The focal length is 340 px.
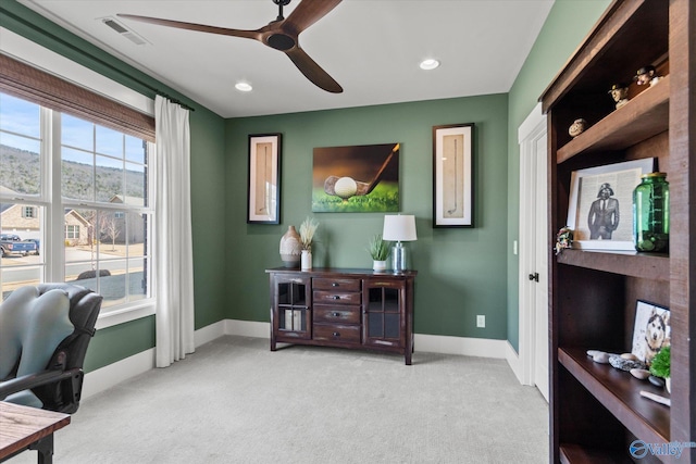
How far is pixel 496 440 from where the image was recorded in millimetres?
2053

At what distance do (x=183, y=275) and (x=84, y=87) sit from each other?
1.80 metres

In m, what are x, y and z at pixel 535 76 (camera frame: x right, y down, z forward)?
(1.37, -1.14, 2.48)

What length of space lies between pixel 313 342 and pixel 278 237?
1345mm

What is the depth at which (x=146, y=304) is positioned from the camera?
3143 millimetres

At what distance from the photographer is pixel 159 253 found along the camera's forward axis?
3189 mm

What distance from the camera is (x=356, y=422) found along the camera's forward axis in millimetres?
2252

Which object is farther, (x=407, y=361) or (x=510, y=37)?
(x=407, y=361)

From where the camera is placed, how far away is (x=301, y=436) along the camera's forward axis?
209 centimetres

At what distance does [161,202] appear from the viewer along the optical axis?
319 cm

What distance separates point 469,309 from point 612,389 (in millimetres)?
2680

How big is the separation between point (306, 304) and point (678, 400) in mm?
3111

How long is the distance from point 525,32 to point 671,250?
2.32m

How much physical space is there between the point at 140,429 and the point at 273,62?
2.85m

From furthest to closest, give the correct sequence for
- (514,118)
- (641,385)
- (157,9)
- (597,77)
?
(514,118) → (157,9) → (597,77) → (641,385)

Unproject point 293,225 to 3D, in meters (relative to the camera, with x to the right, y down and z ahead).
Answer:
(-0.65, -0.08, 4.04)

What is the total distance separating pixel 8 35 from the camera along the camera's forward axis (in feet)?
6.70

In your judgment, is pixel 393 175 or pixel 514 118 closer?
pixel 514 118

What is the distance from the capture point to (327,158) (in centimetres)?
394

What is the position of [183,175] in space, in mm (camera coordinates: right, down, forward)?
(-1678, -576, 3453)

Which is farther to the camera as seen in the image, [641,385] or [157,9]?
[157,9]

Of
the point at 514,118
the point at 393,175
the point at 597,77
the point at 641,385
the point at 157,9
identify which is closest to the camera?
the point at 641,385

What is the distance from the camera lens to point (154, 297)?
3254 mm
